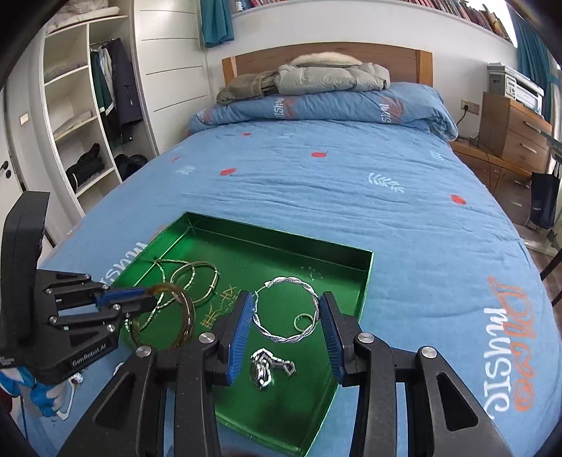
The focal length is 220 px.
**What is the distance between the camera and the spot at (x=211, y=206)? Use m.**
~0.404 m

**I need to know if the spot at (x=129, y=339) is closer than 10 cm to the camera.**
no

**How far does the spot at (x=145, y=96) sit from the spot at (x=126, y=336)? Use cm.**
~151.6 cm

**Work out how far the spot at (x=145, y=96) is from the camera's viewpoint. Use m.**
~0.971 m

